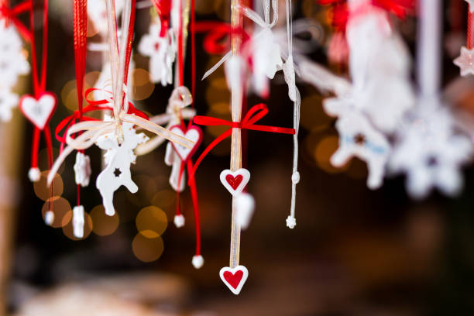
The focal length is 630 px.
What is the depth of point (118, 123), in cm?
34.1
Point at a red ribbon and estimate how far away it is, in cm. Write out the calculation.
Position in the image: (242, 125)
Edge pixels: (190, 173), (293, 128)
Apparent size = sqrt((293 - 190)^2 + (173 - 128)^2) = 112 px
Physical size ≈ 6.1 cm
Distance from the camera = focal length * physical size / apparent size = 630 * 6.1 / 112 = 34.3 cm
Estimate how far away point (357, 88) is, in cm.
42.5
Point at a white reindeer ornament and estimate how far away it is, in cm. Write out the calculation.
Position in the image: (118, 163)
Edge pixels: (107, 214), (127, 122)
Apparent size = sqrt((127 - 107)^2 + (214 - 122)^2) = 94 px
Physical size ≈ 5.1 cm
Distance from the camera = focal length * physical size / apparent size = 630 * 5.1 / 94 = 34.2 cm
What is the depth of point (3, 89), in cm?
42.4
